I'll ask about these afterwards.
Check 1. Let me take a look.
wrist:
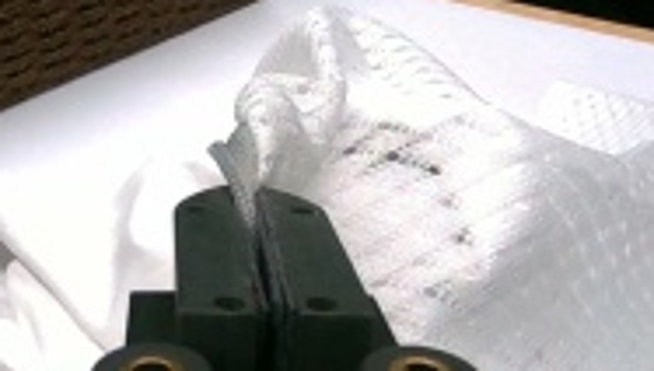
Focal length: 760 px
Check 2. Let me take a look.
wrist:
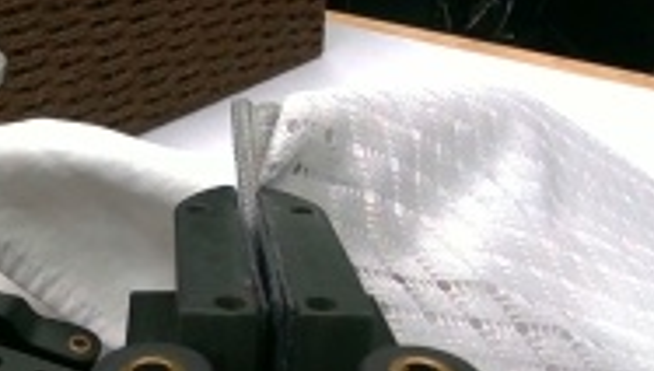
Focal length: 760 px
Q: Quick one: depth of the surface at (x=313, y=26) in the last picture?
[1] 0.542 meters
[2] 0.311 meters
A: [1]
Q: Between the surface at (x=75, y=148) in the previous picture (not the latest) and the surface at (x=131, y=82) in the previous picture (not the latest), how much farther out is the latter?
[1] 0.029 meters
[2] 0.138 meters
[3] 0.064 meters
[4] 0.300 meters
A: [3]
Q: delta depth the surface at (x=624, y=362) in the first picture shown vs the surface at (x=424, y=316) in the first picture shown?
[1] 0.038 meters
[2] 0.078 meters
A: [2]
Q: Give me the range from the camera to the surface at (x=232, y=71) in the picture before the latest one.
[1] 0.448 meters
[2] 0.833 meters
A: [1]
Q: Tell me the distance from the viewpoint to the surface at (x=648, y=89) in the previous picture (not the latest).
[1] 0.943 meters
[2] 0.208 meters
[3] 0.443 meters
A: [3]
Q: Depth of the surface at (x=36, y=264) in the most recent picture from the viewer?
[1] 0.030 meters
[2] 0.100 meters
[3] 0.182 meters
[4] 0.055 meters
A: [3]
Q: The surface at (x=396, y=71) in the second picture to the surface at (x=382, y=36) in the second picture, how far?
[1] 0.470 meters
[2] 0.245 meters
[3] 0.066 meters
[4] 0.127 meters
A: [3]
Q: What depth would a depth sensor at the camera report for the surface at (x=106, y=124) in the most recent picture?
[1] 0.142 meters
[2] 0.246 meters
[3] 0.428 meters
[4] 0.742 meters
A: [3]
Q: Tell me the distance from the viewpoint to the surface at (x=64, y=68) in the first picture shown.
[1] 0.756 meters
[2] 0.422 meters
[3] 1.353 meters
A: [2]
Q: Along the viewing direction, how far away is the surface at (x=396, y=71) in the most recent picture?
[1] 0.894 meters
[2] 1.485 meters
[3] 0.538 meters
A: [3]
